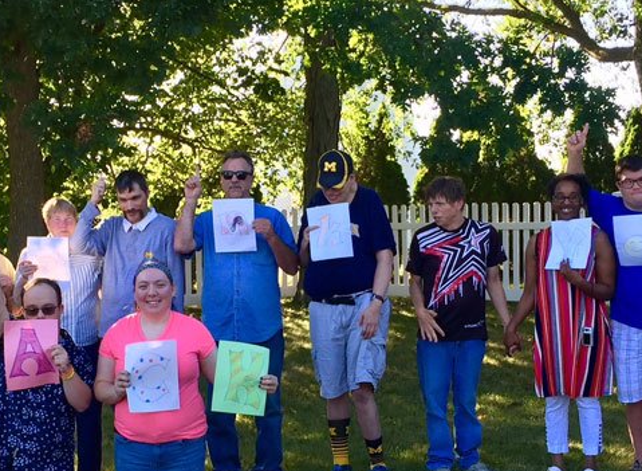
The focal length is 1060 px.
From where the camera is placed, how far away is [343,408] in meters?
7.11

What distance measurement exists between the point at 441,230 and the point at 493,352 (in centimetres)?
698

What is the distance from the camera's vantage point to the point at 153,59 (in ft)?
37.5

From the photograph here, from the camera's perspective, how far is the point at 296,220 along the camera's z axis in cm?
1778

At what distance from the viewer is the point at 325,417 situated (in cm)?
1019

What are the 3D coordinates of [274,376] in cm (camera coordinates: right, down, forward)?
(-29, 86, 644)

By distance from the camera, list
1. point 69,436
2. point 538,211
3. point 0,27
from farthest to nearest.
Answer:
point 538,211, point 0,27, point 69,436

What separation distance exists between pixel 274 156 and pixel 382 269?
14.0 metres

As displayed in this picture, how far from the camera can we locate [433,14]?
1230 cm

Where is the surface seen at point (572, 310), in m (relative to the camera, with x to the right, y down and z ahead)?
(1.65, 0.49, 6.96)

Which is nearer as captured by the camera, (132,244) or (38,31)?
(132,244)

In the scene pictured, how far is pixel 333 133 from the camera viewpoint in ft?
55.9

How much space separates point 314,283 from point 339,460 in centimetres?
122

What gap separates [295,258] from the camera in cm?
707

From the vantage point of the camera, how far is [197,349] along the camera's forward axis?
20.0 feet

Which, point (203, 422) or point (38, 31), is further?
point (38, 31)

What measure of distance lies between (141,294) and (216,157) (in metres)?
14.2

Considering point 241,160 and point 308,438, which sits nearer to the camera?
point 241,160

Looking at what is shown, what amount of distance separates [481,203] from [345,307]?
1186 centimetres

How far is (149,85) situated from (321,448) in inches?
185

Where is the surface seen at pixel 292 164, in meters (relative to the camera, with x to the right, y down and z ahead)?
(-0.57, -1.43, 21.52)

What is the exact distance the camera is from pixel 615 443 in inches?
333

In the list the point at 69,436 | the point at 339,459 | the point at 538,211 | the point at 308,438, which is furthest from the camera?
the point at 538,211
